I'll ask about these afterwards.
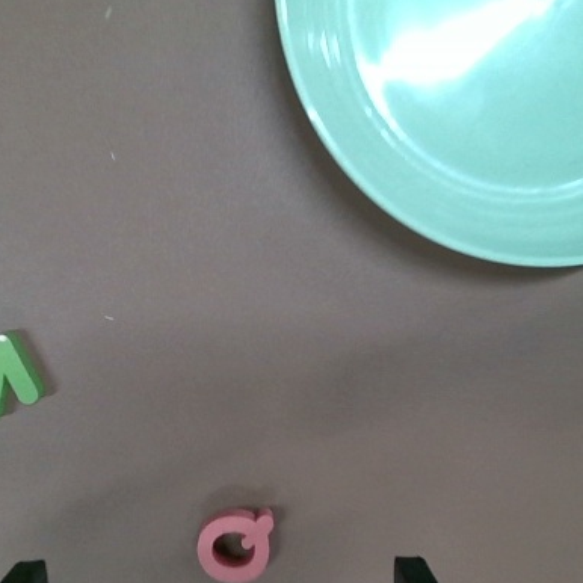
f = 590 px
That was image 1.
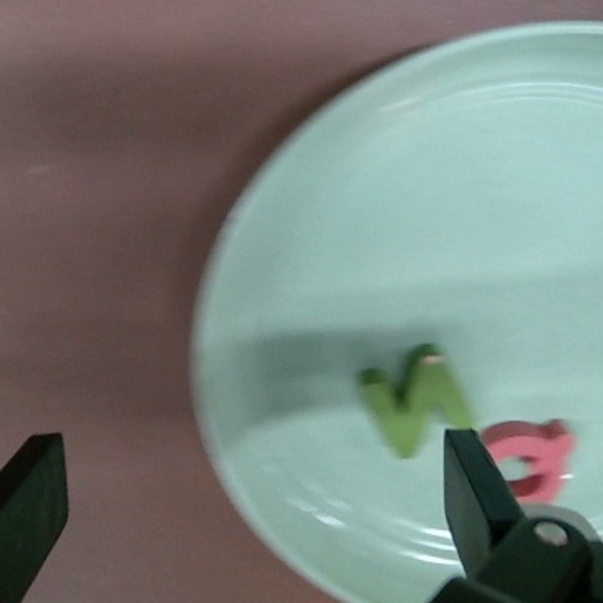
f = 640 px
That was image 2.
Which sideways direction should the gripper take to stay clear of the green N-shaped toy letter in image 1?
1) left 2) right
2) right
